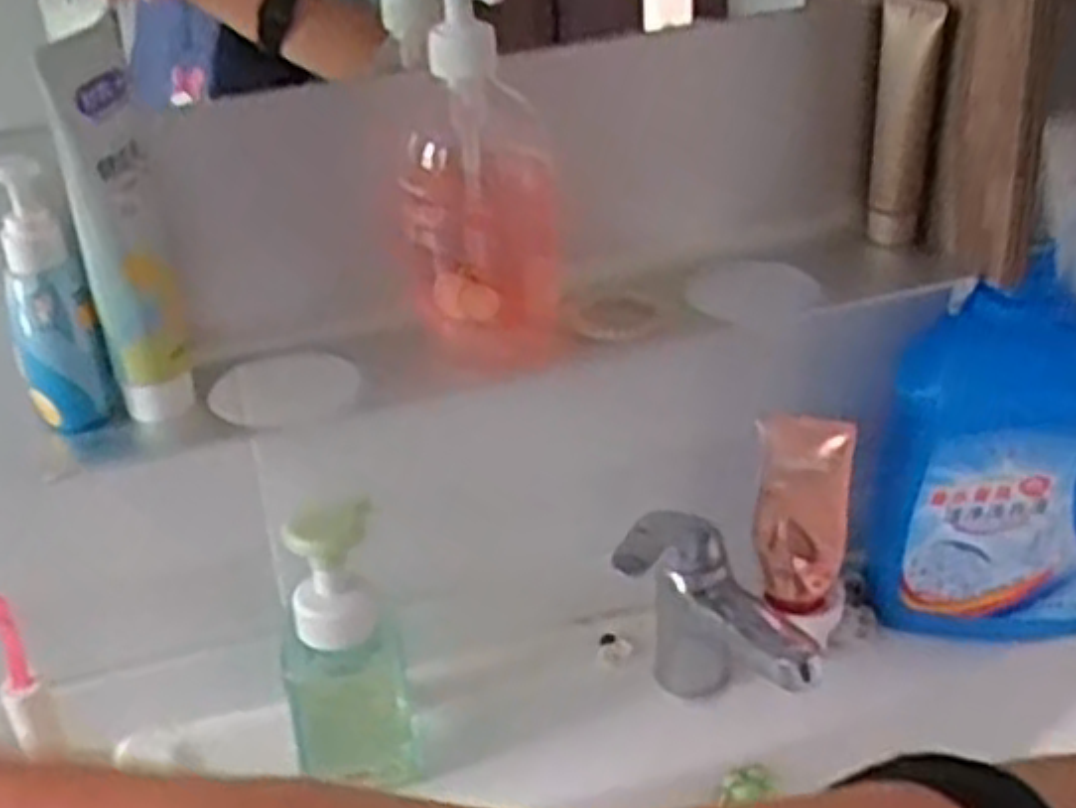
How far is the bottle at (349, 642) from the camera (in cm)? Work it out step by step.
Endpoints: (312, 507), (365, 784)
Actual size ≈ 16.2 cm
Size in the image = sqrt((365 - 312)^2 + (784 - 507)^2) = 282 px
Focal length ≈ 1310 px
Distance = focal length * actual size / size in the image = 1310 * 16.2 / 282 = 75.3 cm
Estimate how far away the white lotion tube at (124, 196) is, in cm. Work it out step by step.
Endpoints: (75, 34), (168, 421)
Actual size ≈ 18.2 cm
Size in the image = sqrt((168 - 75)^2 + (421 - 34)^2) = 398 px
Distance = focal length * actual size / size in the image = 1310 * 18.2 / 398 = 59.9 cm
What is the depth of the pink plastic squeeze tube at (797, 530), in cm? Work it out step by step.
Endpoints: (835, 419), (818, 645)
Actual size ≈ 14.4 cm
Size in the image = sqrt((835 - 818)^2 + (645 - 419)^2) = 227 px
Distance = focal length * actual size / size in the image = 1310 * 14.4 / 227 = 83.1 cm
